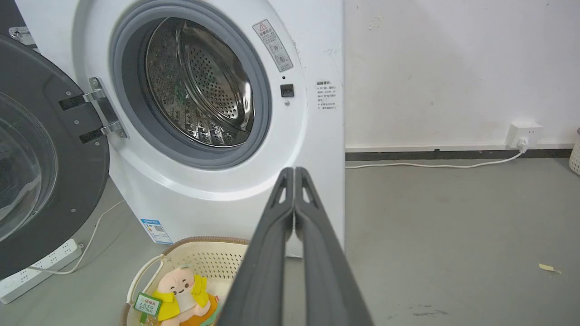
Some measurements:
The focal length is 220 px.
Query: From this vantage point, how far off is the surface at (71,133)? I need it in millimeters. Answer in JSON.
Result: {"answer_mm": 428}
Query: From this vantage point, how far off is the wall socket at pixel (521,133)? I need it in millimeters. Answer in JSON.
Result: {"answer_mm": 789}
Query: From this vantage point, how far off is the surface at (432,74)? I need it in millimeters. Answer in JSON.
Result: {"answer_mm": 773}
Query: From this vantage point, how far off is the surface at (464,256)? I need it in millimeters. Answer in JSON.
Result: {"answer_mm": 575}
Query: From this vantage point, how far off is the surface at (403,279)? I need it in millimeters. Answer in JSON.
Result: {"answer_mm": 552}
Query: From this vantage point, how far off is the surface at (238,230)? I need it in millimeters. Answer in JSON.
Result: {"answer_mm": 592}
